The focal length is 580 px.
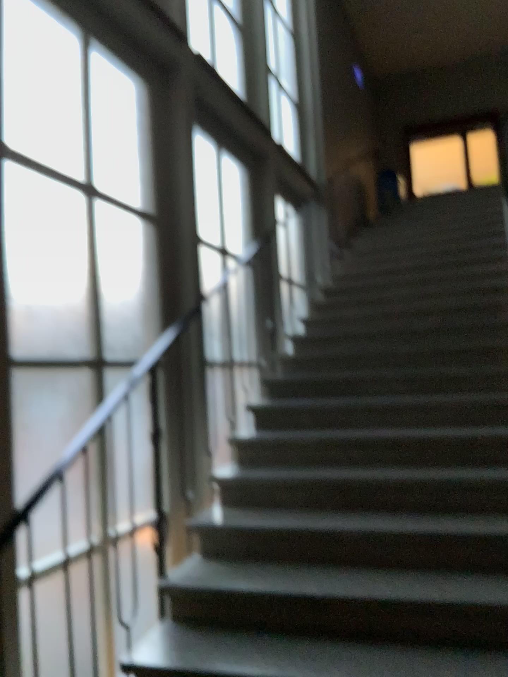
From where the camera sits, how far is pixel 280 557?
2504 millimetres

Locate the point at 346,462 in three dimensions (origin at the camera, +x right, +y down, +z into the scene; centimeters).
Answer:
(49, 69, 302)

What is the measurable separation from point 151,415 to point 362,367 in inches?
55.7

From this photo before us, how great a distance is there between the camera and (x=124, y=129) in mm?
3578

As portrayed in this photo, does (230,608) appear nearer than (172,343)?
Yes

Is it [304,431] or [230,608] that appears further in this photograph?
[304,431]

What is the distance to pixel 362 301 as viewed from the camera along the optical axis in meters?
4.82

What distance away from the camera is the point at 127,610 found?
221cm

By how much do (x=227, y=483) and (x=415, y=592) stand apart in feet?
3.85

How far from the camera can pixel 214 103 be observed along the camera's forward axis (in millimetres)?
4246

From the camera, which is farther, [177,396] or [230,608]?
[177,396]

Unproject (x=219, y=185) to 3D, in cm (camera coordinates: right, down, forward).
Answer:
(-26, -113, 448)

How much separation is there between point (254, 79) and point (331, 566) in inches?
152

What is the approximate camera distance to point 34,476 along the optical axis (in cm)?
203

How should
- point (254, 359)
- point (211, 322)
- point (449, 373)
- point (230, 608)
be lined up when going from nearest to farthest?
point (230, 608) < point (449, 373) < point (254, 359) < point (211, 322)

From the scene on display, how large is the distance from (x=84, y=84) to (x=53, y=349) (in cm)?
142

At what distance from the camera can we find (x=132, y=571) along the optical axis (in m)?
2.32

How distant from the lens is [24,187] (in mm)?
2227

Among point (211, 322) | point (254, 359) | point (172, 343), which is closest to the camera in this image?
point (172, 343)

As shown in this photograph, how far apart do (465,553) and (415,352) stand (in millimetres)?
1750

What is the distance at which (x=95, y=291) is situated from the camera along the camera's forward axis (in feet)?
9.45

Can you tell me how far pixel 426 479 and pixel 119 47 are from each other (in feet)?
9.35

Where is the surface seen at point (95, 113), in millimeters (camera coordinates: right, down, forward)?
(-833, -1149, 3047)
